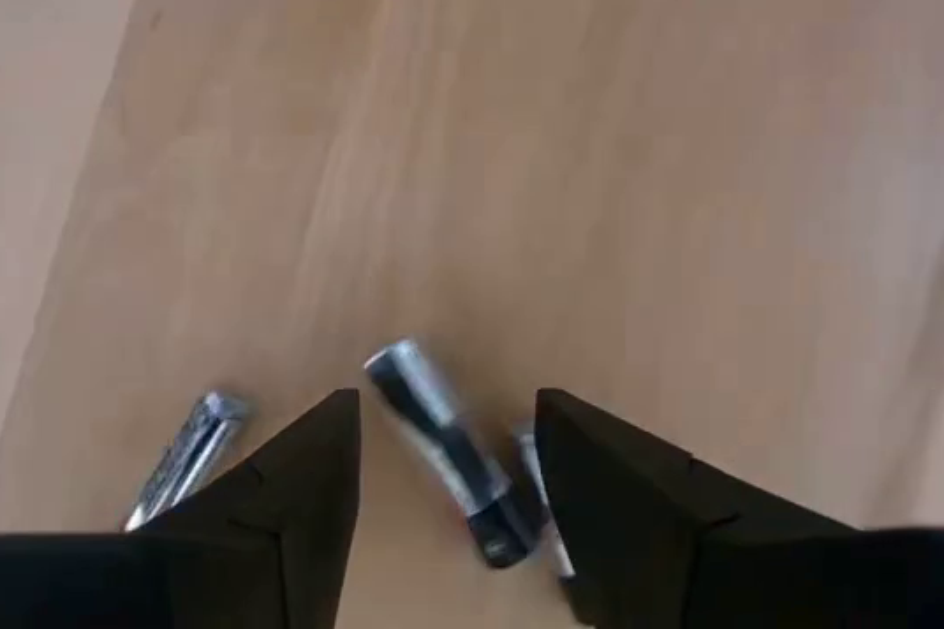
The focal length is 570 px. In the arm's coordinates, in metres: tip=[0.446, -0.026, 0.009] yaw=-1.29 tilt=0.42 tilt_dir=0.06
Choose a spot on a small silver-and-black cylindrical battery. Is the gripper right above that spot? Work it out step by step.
Small silver-and-black cylindrical battery: at (442, 455)
Where the gripper would land: (457, 417)
Error right in the picture ≈ -0.003 m
Error up in the picture ≈ -0.006 m
Picture right, in the arm's axes = (cos(yaw), sin(yaw)) = (cos(-1.29), sin(-1.29)) = (0.277, -0.961)
Picture up, in the arm's axes = (-sin(yaw), cos(yaw)) = (0.961, 0.277)
Move = error right × picture right + error up × picture up = -0.003 × (0.277, -0.961) + (-0.006) × (0.961, 0.277) = (-0.007, 0.001) m
Target = tip + move = (0.446, -0.026) + (-0.007, 0.001) = (0.439, -0.025) m
Length of the move = √((-0.007)² + 0.001²) = 0.007 m
Lined up (within 0.02 m)? 0.007 < 0.02, so yes
